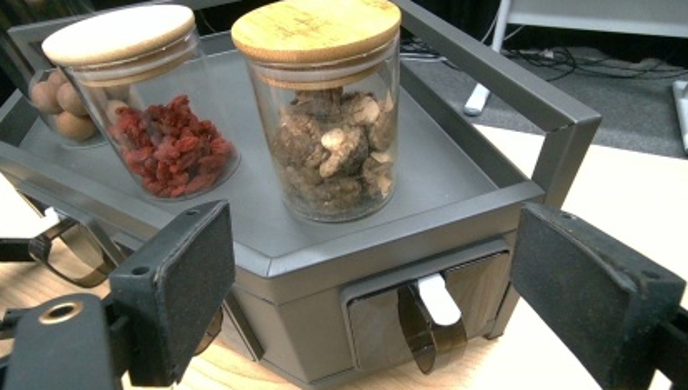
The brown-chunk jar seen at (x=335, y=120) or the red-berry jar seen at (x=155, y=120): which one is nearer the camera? brown-chunk jar
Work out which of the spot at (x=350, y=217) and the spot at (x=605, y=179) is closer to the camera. spot at (x=350, y=217)
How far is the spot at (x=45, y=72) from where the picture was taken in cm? 21.9
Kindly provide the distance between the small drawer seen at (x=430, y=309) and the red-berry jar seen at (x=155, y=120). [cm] 15.6
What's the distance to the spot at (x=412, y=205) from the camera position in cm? 18.6
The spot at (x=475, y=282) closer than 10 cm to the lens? No.
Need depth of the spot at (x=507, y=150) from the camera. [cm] 40.4
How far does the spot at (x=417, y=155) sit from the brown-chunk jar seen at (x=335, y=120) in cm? 8.6
